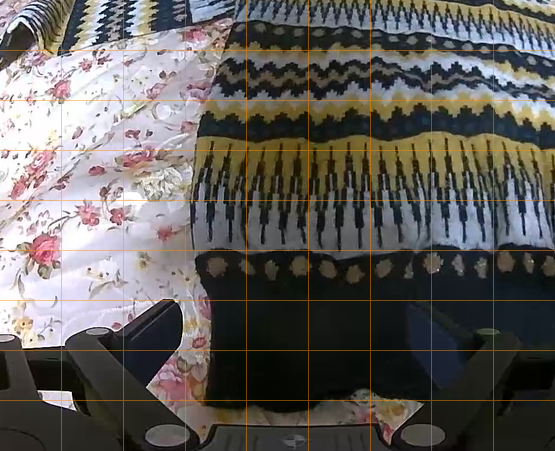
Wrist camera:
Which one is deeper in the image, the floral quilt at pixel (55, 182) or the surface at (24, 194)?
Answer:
The surface at (24, 194)
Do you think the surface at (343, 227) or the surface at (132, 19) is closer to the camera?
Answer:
The surface at (343, 227)
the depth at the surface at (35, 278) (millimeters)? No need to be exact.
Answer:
Roughly 208 mm
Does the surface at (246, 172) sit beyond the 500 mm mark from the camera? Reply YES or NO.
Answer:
NO
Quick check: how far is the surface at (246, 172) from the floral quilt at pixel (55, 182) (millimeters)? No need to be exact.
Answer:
Roughly 126 mm
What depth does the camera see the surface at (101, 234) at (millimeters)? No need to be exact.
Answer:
Roughly 231 mm
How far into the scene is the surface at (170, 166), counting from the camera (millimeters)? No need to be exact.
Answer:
Roughly 267 mm
